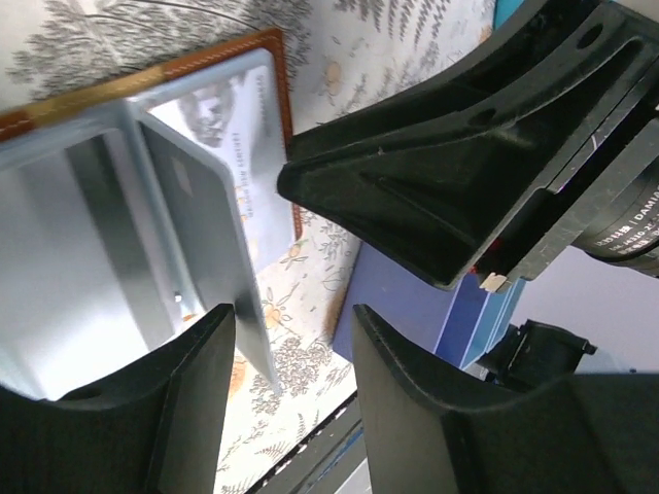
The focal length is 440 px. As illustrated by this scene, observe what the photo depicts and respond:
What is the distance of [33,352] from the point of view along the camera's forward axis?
13.4 cm

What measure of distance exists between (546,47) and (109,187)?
15.6 cm

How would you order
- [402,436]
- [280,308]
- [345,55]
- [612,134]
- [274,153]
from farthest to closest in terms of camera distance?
[280,308]
[345,55]
[274,153]
[612,134]
[402,436]

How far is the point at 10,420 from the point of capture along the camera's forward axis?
0.035 metres

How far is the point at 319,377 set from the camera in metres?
0.326

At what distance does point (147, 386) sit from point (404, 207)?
12.0cm

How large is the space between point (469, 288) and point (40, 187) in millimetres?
284

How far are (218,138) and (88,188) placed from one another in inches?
1.97

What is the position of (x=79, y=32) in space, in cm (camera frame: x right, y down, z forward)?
(-7.1, -6.1, 12.2)

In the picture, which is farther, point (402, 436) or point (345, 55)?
point (345, 55)

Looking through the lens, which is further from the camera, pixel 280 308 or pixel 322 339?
pixel 322 339

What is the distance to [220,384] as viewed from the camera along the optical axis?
11.4cm

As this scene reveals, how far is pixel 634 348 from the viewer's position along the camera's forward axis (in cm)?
73.9

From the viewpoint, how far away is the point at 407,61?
26.4 centimetres

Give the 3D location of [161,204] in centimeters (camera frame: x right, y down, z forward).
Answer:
(-5.8, -1.5, 14.9)

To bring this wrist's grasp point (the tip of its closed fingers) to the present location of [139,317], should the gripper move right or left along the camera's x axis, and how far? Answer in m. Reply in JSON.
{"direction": "left", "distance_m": 0.060}

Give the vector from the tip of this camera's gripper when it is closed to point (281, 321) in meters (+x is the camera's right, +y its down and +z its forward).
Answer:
(-0.016, 0.024, 0.111)

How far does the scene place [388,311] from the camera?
290 millimetres

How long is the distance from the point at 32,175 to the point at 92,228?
2.5 cm

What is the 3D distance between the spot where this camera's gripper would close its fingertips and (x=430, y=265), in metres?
0.059

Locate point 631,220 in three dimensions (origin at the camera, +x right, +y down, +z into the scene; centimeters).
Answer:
(10.4, -0.9, 15.8)

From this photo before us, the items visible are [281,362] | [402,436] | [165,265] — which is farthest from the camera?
[281,362]

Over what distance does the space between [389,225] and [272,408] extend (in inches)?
6.70

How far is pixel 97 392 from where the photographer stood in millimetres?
70

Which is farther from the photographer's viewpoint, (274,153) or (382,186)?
(274,153)

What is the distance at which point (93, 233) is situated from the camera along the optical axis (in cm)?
13.7

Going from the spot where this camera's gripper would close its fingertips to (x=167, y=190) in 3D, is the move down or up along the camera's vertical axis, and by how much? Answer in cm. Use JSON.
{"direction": "up", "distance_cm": 3.9}
